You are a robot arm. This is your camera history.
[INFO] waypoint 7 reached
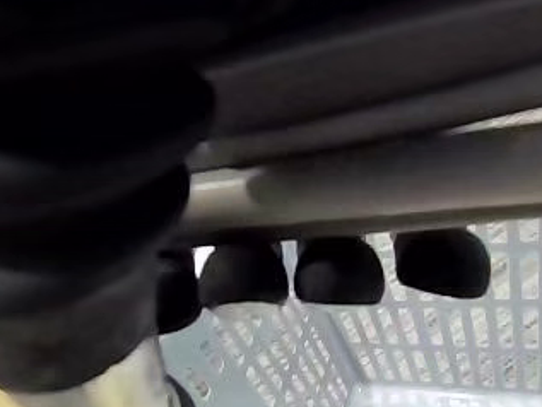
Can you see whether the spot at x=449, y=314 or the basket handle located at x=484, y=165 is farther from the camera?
spot at x=449, y=314

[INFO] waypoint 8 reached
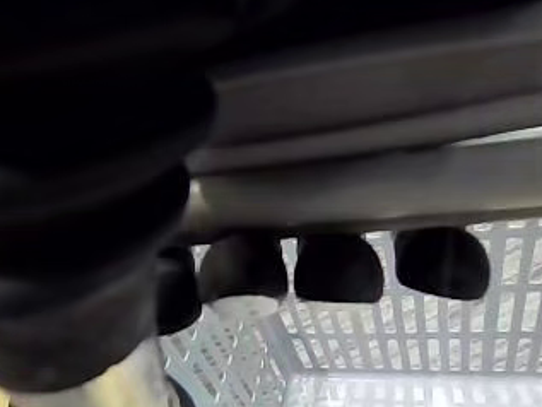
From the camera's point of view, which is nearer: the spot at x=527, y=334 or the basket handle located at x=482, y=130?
basket handle located at x=482, y=130

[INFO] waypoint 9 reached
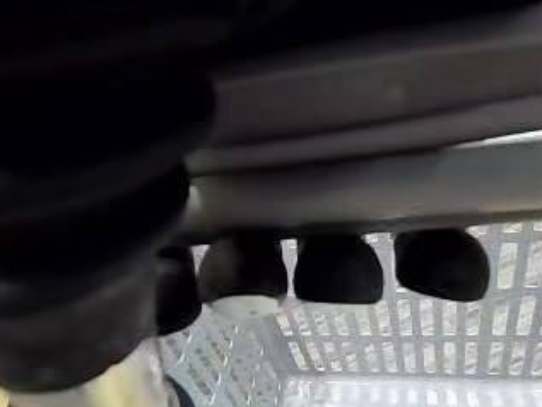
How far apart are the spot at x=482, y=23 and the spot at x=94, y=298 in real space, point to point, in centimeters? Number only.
5.6

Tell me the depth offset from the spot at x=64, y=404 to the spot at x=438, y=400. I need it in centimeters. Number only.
27.2

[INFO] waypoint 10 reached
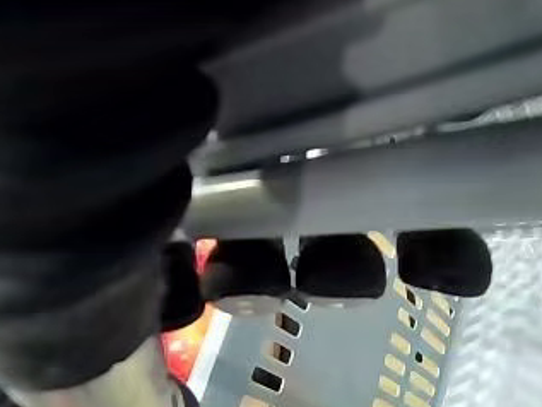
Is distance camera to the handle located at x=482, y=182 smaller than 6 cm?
no

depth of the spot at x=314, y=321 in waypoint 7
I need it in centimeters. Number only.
32.6

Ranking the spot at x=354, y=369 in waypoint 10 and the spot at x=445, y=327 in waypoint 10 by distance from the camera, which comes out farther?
spot at x=445, y=327 in waypoint 10

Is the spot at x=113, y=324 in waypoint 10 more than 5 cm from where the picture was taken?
yes

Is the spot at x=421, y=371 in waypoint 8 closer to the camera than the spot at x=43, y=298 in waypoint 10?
no

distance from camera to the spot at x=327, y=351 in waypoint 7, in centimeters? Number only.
33.9

